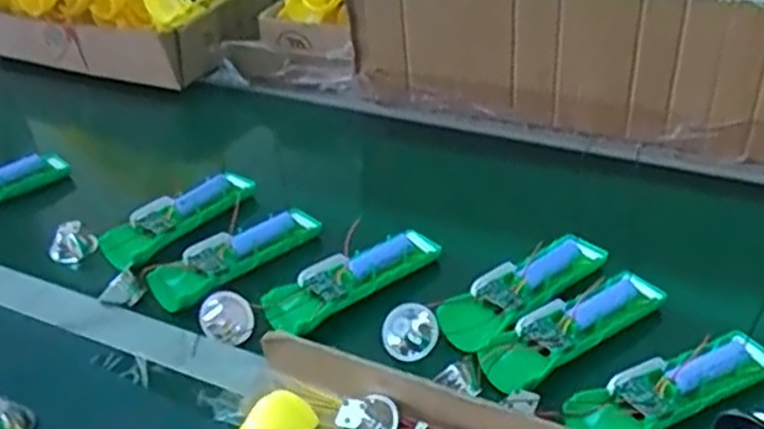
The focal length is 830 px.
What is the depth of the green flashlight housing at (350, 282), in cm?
70.3
